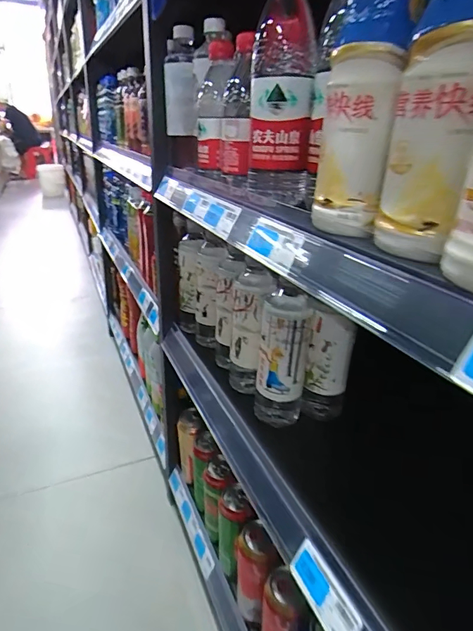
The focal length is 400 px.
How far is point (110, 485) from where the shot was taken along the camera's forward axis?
3.433 feet

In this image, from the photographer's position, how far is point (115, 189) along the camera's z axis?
123.0 cm

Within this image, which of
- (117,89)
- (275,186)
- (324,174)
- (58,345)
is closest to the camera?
(324,174)

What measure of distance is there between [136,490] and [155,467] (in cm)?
7.0

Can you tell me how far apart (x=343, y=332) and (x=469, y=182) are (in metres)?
0.308

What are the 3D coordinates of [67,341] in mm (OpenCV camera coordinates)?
(-669, 101, 1582)

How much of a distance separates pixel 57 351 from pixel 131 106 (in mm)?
998

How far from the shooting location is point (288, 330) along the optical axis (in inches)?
19.15

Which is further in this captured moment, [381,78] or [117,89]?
[117,89]

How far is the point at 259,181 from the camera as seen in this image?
16.27 inches

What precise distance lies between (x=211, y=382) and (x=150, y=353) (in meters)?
0.419

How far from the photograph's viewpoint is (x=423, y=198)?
252 millimetres

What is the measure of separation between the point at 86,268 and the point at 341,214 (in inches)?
80.86

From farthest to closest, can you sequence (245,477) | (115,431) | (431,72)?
(115,431) > (245,477) > (431,72)

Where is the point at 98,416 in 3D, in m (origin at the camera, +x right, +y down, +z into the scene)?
(-0.420, 0.305, 1.239)

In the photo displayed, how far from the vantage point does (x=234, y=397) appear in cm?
61.3

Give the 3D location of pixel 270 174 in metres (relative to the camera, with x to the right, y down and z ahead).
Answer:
(0.034, -0.144, 0.404)

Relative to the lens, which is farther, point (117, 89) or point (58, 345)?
point (58, 345)

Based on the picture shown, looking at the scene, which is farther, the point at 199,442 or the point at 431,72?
the point at 199,442

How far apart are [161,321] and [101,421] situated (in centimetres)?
57.8

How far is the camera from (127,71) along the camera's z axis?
923mm

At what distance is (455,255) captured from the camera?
0.739ft

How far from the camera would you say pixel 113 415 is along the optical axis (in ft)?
4.052
